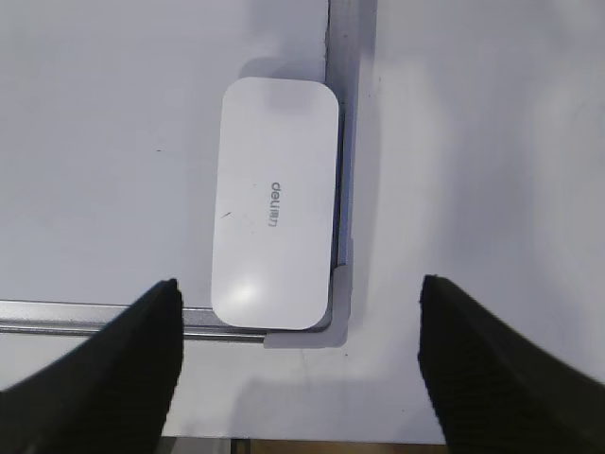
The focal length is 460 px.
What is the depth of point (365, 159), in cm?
28.4
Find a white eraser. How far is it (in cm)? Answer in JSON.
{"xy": [276, 186], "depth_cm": 23.9}
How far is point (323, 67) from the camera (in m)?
0.271
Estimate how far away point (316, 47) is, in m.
0.271
